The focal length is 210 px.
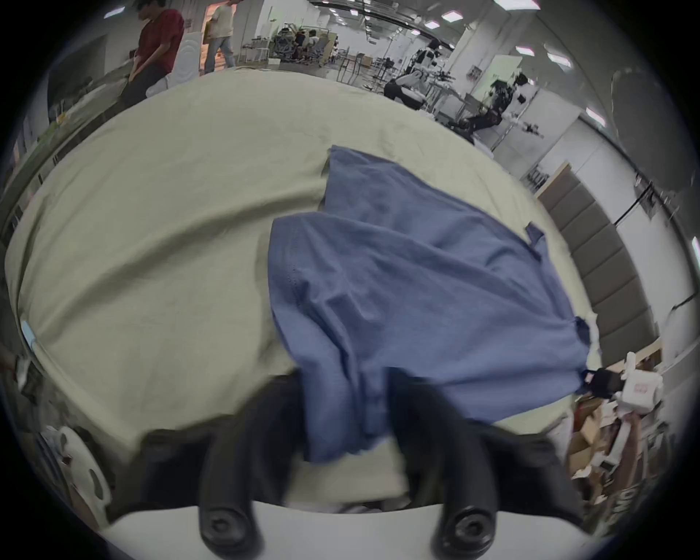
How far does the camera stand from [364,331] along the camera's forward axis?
0.130 m

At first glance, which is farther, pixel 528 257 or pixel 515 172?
pixel 515 172

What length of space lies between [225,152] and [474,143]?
8.959 feet

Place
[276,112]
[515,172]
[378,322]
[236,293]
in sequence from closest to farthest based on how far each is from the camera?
[236,293], [378,322], [276,112], [515,172]

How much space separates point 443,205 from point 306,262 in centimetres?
21.7

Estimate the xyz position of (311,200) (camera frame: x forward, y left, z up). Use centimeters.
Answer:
(17.7, 3.5, 7.3)

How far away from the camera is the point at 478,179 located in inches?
16.68

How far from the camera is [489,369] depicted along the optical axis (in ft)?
0.475

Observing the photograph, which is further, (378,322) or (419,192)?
(419,192)

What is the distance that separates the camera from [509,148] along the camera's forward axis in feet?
6.890

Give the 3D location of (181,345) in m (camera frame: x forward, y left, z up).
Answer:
(0.090, 0.097, -0.037)

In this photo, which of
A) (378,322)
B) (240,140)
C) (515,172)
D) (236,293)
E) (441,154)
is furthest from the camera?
(515,172)

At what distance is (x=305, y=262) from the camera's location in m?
0.138

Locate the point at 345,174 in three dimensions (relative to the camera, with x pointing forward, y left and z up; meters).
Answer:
(0.211, 0.005, 0.119)

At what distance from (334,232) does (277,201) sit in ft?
0.190

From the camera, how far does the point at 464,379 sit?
137 mm

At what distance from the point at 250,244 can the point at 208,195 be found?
0.228 ft

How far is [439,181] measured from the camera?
30.4cm

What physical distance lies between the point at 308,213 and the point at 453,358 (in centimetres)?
16.4

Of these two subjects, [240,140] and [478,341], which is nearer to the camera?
[478,341]

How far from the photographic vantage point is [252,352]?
0.343 feet

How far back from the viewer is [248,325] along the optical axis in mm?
111

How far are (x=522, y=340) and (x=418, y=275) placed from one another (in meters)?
0.153
